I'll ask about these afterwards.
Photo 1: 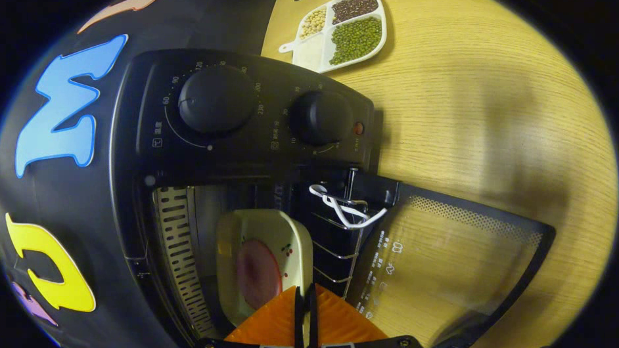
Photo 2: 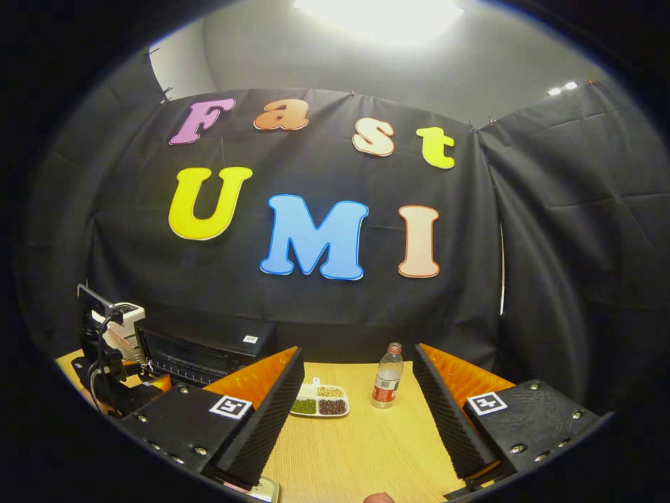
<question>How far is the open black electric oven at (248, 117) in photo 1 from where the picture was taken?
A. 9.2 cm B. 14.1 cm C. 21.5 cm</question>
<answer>A</answer>
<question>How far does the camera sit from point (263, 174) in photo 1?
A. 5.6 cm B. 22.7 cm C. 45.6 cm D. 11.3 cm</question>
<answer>D</answer>
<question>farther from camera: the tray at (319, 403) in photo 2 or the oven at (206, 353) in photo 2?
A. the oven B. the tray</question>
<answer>B</answer>
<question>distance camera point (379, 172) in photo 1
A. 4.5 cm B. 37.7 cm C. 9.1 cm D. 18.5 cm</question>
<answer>D</answer>
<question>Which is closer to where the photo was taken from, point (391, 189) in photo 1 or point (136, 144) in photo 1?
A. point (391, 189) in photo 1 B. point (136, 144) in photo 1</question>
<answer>B</answer>
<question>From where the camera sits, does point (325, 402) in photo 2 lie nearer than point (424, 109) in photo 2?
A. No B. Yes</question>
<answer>B</answer>
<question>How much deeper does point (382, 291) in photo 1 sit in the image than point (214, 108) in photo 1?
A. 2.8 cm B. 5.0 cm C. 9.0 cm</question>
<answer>C</answer>
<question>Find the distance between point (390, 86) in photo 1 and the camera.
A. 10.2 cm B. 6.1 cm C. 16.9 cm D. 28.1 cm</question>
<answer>C</answer>
